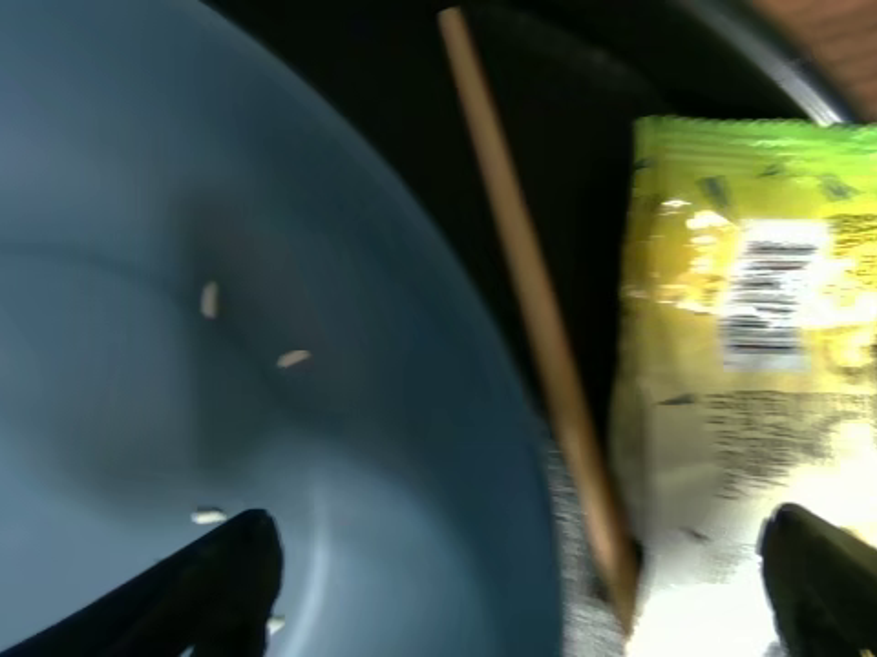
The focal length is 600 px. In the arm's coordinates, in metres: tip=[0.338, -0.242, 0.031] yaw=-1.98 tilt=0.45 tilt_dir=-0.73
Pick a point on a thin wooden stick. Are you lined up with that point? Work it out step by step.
Thin wooden stick: at (574, 427)
Going straight down, the gripper lands at: (494, 479)
Offset right in the image: about 0.015 m
Offset up in the image: about 0.013 m
Image right, in the arm's axes = (cos(yaw), sin(yaw)) = (cos(-1.98), sin(-1.98)) = (-0.398, -0.917)
Image up, in the arm's axes = (-sin(yaw), cos(yaw)) = (0.917, -0.398)
Move = offset right * image right + offset up * image up = 0.015 * (-0.398, -0.917) + 0.013 * (0.917, -0.398) = (0.006, -0.019) m
Goal = tip + move = (0.338, -0.242) + (0.006, -0.019) = (0.344, -0.261) m
Distance to move = sqrt(0.006^2 + (-0.019)^2) = 0.01992 m
Lined up (within 0.02 m)? 0.01992 < 0.02, so yes
